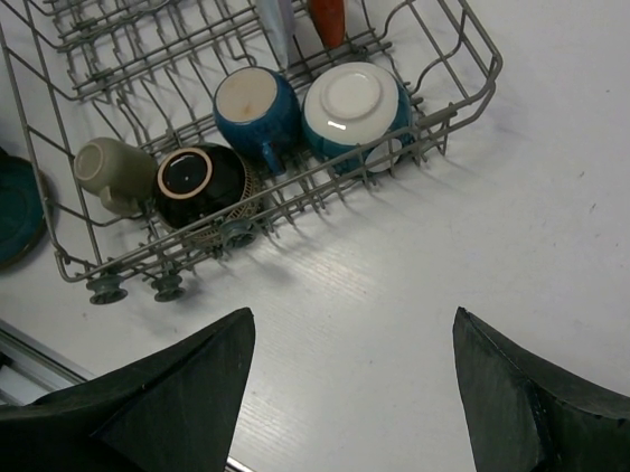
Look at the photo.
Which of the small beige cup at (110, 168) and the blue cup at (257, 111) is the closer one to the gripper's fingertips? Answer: The blue cup
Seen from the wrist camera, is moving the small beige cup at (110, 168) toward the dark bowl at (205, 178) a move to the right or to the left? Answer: Right
